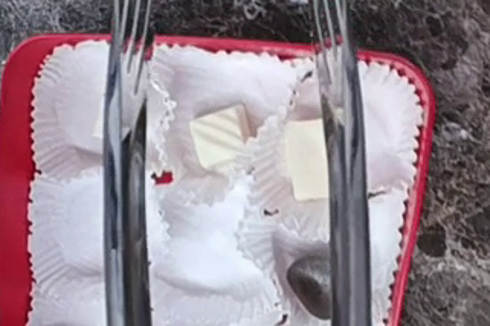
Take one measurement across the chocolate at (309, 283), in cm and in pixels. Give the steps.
Physical size ≈ 2.7 cm
Edge pixels: (309, 255), (309, 311)
Size in the image = 311 - 255 = 56 px
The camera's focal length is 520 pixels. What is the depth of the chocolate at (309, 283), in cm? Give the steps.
Depth = focal length × physical size / size in the image = 520 × 2.7 / 56 = 25.1 cm
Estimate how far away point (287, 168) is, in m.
0.237
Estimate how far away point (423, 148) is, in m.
0.194
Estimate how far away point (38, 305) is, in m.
0.264
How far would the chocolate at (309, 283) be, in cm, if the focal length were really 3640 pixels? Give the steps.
Depth = focal length × physical size / size in the image = 3640 × 2.7 / 56 = 175.5 cm
